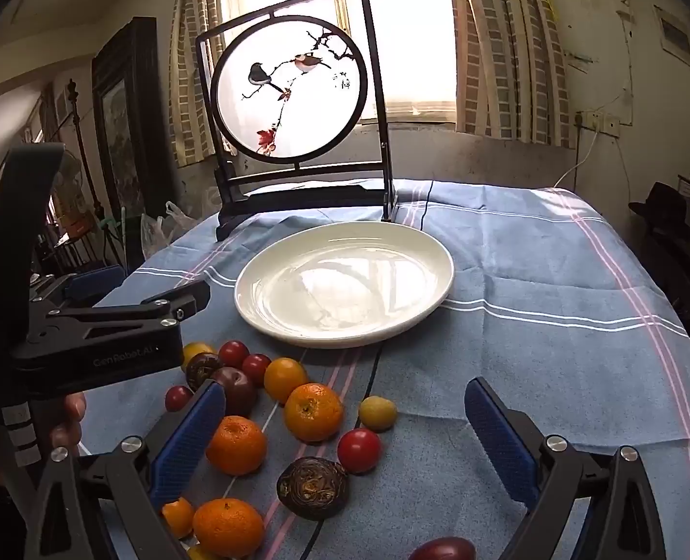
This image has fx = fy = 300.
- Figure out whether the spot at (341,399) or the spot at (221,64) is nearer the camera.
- the spot at (341,399)
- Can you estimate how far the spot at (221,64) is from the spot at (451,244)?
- about 53.8 cm
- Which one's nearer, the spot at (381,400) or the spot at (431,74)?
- the spot at (381,400)
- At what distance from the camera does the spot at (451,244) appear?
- about 43.0 cm
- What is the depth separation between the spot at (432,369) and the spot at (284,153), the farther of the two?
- about 28.7 cm
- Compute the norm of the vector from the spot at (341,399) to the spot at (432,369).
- about 8.1 cm
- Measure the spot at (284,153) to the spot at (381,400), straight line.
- about 48.2 cm
